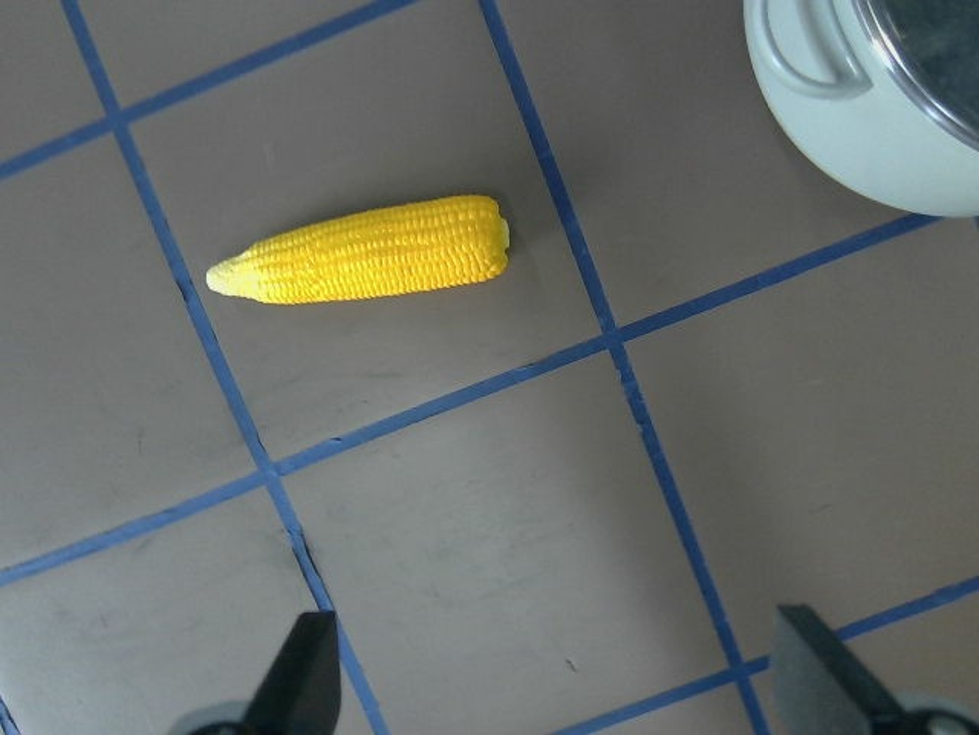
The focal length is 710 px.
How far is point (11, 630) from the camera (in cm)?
47.5
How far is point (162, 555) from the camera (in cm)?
46.8
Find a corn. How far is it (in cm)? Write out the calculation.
Location: (439, 244)
Edge pixels: (208, 283), (507, 232)
Span in the image = sqrt((507 - 208)^2 + (283 - 232)^2) = 303 px
True span: about 18.2 cm
Distance = focal length * true span / span in the image = 710 * 18.2 / 303 = 42.6 cm
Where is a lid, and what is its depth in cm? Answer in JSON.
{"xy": [936, 84], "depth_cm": 29.8}
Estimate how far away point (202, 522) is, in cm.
46.5
